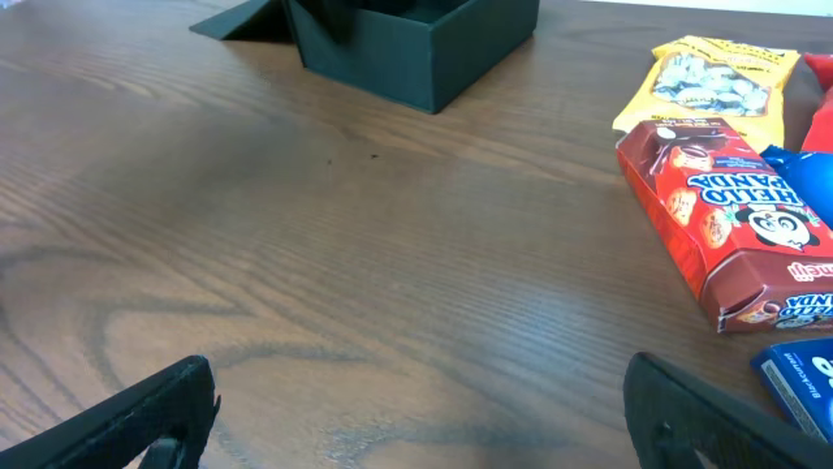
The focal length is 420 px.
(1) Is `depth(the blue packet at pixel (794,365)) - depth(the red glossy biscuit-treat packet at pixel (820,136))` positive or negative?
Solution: negative
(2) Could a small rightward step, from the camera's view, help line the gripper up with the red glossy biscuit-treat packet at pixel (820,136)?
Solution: yes
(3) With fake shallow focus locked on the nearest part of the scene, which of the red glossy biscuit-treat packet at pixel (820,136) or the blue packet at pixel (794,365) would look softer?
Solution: the red glossy biscuit-treat packet
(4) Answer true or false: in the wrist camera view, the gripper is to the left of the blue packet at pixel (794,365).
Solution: true
